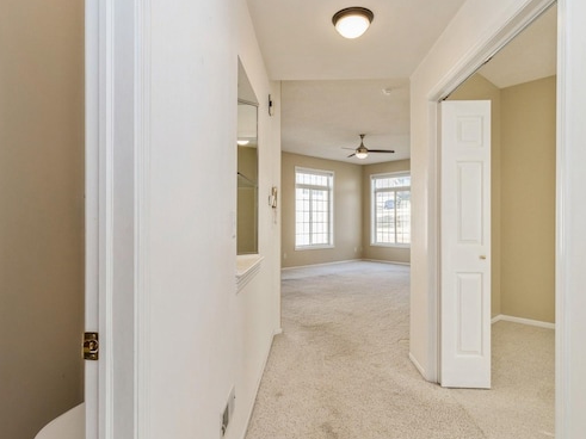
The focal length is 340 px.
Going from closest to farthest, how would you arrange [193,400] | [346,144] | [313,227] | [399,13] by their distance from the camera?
[193,400] → [399,13] → [346,144] → [313,227]

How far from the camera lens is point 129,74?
28.6 inches

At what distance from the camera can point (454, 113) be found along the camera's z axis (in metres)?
2.62

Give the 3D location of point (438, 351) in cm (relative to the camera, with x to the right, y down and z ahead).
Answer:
(111, 101, 256)

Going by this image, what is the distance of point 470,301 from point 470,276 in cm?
19

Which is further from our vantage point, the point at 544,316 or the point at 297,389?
the point at 544,316

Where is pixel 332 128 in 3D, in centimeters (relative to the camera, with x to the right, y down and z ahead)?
(71, -164, 625)

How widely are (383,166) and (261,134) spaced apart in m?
7.53

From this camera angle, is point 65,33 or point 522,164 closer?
point 65,33

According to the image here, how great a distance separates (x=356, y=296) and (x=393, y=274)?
2.40m

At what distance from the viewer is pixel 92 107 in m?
0.74

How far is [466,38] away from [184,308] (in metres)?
2.19

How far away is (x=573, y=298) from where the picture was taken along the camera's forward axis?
1156mm

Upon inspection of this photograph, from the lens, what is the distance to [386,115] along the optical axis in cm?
549

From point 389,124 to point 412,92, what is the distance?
9.75ft

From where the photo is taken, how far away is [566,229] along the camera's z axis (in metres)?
1.20

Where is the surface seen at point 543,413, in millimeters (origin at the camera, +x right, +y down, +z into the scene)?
(1594, 1240, 2134)

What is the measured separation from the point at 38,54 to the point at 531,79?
182 inches

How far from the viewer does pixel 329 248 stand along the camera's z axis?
9.38 metres

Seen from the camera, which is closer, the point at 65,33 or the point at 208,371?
the point at 208,371

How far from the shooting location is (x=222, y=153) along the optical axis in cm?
152

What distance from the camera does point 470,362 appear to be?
251 cm

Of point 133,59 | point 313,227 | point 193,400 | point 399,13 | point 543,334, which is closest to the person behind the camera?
point 133,59
